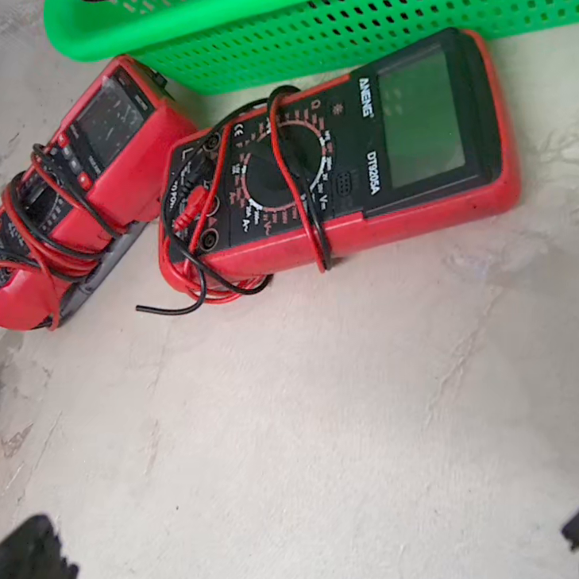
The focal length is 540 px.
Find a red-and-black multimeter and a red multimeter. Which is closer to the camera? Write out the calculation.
Red-and-black multimeter: at (399, 155), depth ≈ 24.4 cm
Red multimeter: at (39, 254), depth ≈ 32.4 cm
Compare the depths: 24.4 < 32.4
Closer to the camera: red-and-black multimeter
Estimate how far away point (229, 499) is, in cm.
26.4
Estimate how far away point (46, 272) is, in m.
0.325
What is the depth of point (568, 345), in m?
0.216
